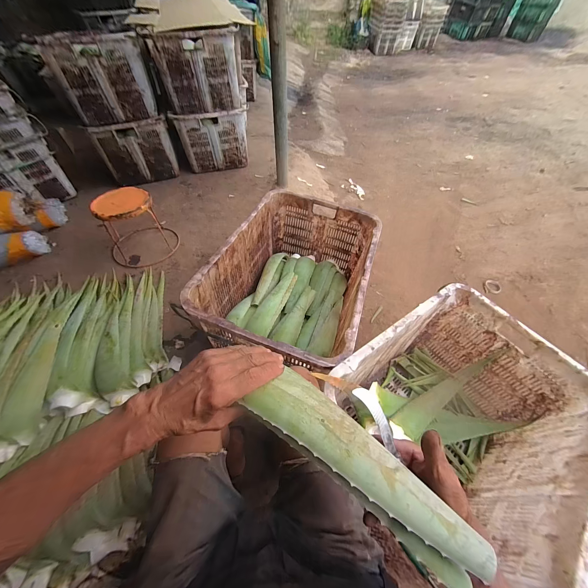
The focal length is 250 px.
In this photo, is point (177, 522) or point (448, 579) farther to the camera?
point (177, 522)

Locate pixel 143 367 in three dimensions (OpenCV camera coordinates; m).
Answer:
(-0.464, 0.228, 0.767)

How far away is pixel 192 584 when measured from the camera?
0.32 metres

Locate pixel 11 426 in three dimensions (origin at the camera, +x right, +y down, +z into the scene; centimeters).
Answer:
(-63.4, 29.9, 55.9)

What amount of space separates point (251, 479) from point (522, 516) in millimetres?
601

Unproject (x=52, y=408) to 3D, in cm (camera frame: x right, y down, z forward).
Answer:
(-60.6, 28.8, 62.5)

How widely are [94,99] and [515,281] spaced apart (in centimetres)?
229.6

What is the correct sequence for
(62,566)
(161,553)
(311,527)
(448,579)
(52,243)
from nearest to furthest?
1. (448,579)
2. (161,553)
3. (311,527)
4. (62,566)
5. (52,243)

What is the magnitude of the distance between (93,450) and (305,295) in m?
0.78

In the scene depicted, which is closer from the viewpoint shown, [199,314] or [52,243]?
[199,314]

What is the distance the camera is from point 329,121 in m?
2.37

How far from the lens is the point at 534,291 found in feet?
4.44

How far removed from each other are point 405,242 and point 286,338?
1.09 meters

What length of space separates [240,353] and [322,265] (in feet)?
2.58

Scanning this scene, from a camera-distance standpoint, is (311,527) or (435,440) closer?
(435,440)

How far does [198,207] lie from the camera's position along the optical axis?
4.453ft

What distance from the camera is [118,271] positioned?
3.391 ft

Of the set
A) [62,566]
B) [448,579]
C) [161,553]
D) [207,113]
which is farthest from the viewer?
[207,113]

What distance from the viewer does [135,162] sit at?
133.1 cm

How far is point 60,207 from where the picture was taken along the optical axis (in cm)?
115.1

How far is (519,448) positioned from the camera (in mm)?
687

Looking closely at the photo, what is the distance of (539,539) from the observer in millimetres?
443

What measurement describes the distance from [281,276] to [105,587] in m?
0.94
